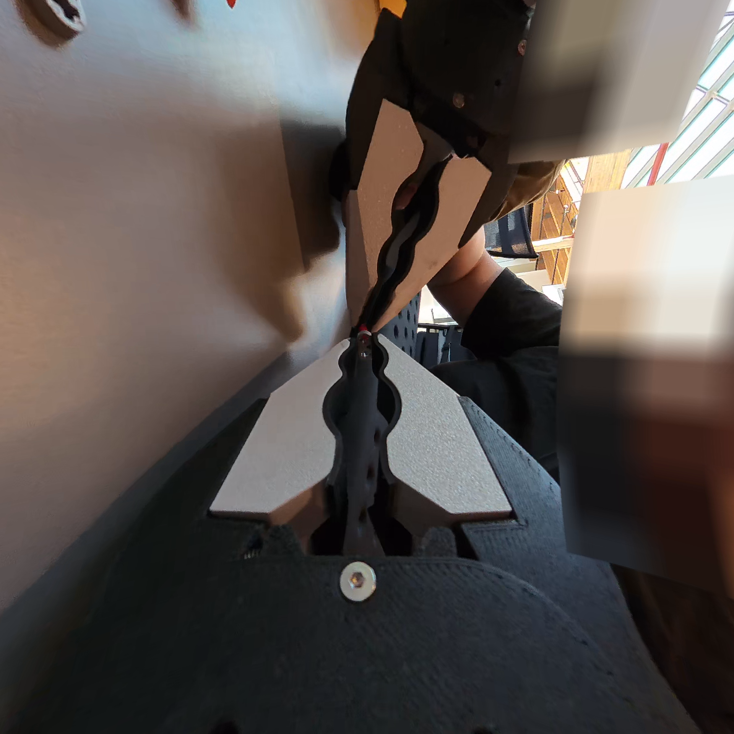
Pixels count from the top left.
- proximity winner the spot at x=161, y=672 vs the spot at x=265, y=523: The spot at x=161, y=672
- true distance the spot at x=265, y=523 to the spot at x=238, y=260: 8.8 cm
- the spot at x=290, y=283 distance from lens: 14.0 cm
